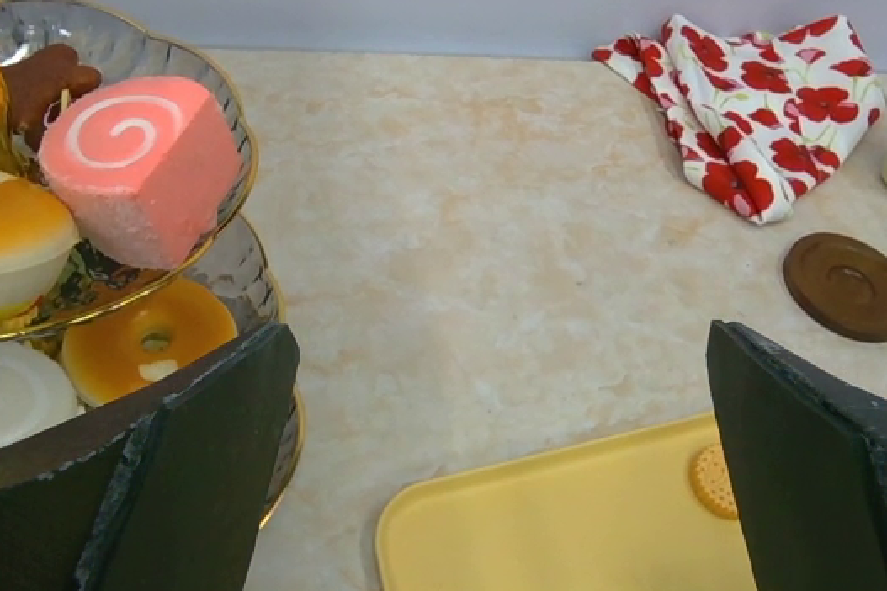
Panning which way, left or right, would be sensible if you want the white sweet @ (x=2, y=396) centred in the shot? left
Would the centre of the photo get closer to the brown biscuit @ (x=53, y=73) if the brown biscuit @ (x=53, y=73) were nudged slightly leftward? no
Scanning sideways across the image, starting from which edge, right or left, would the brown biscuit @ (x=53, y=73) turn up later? right
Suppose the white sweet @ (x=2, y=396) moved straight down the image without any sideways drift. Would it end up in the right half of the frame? no
